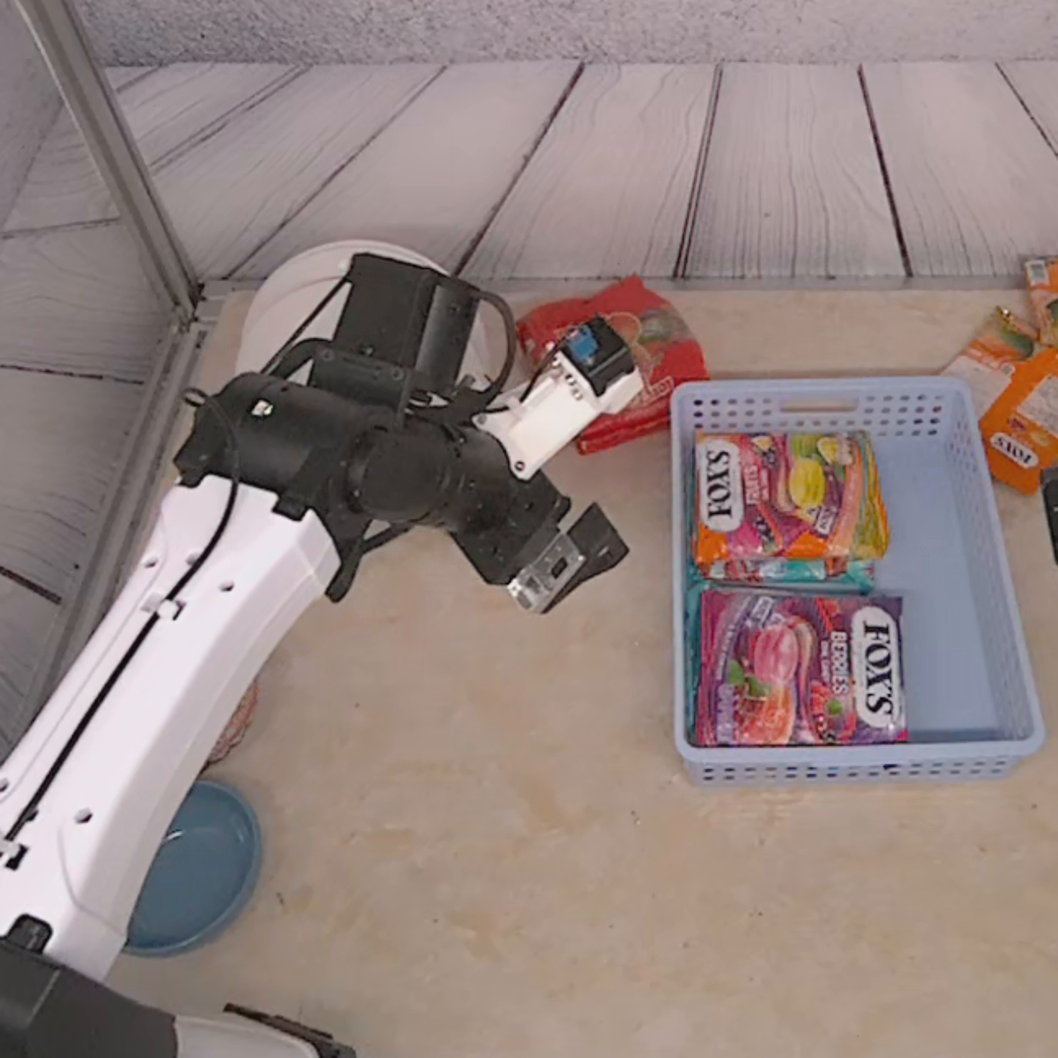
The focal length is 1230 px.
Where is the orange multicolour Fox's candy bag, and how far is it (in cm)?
(766, 503), 101.7 cm
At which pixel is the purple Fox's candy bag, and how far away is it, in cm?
(771, 670), 88.3 cm
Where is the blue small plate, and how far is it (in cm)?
(203, 885), 81.7 cm
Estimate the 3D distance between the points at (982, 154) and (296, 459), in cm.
80.8
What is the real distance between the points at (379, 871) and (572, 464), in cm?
36.7
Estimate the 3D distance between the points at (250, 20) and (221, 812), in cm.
63.6
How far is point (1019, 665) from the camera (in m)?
0.879
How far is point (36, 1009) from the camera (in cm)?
38.3
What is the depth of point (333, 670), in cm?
96.8
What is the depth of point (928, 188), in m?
1.182
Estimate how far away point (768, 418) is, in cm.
106.7
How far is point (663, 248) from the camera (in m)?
1.241
